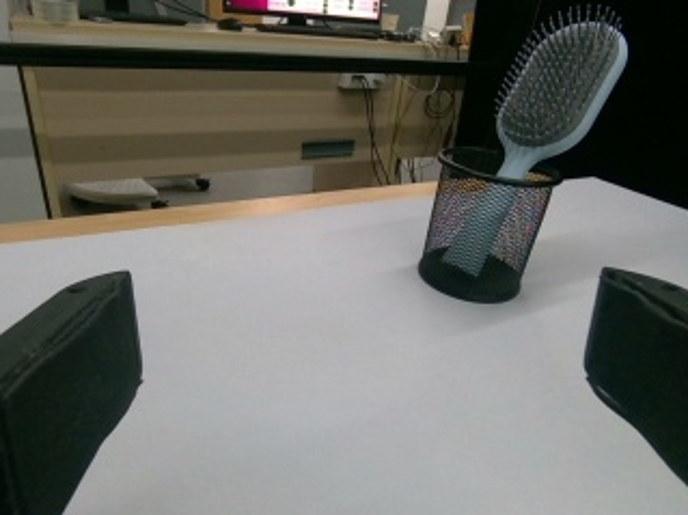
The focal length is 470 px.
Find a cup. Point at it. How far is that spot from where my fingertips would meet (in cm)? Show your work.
Where the fingertips would meet: pixel (353, 289), depth: about 11.4 cm
Cup: pixel (488, 207), depth: about 32.6 cm
Forward = object depth - fingertip depth = 32.6 - 11.4 = 21.2 cm
Right of the fingertips: about 11.2 cm
Down from the fingertips: about -4.3 cm
Straight-line distance = sqrt(forward^2 + right^2 + down^2) = sqrt(21.2^2 + 11.2^2 + (-4.3)^2) = 24.4 cm
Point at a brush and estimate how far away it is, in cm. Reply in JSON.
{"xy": [570, 59], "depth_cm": 34.5}
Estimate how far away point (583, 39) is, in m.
0.343
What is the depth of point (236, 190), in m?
2.270
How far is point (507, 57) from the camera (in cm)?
138.2
